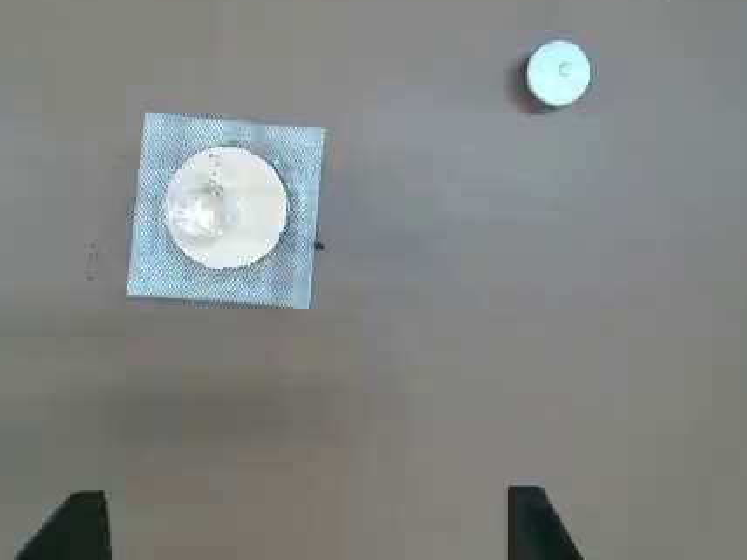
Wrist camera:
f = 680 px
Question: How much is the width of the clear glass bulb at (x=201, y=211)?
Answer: 40 millimeters

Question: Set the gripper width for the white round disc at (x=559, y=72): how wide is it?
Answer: 52 millimeters

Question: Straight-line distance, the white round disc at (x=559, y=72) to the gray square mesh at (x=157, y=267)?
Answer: 357 millimeters

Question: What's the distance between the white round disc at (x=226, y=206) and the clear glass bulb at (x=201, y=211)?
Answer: 16 millimeters

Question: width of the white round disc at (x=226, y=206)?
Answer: 82 millimeters

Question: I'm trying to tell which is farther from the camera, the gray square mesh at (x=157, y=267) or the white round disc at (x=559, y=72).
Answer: The white round disc

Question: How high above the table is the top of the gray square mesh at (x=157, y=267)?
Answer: 130 millimeters

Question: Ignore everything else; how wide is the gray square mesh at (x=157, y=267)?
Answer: 125 millimeters

